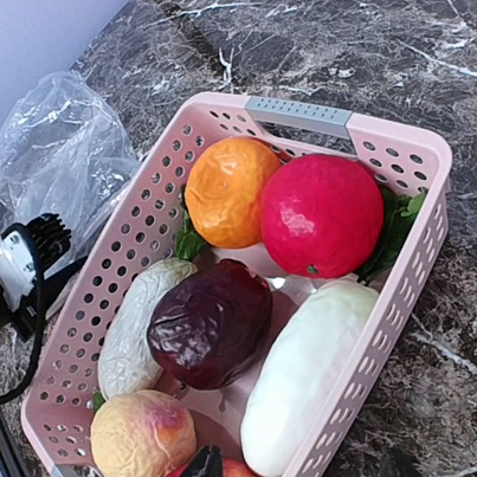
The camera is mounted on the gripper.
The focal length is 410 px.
Which half of the photo would a careless crop have to discard to lose the red ball, left or right? right
Looking from the camera, should the label 'the white radish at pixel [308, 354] is on the right of the dark maroon fruit at pixel [208, 324]' be rejected? no
If a robot mixed up left and right and fetched what it thought was the right one of the white radish and the dark maroon fruit at pixel [208, 324] in this image, which would it bring, the white radish or the dark maroon fruit at pixel [208, 324]? the dark maroon fruit
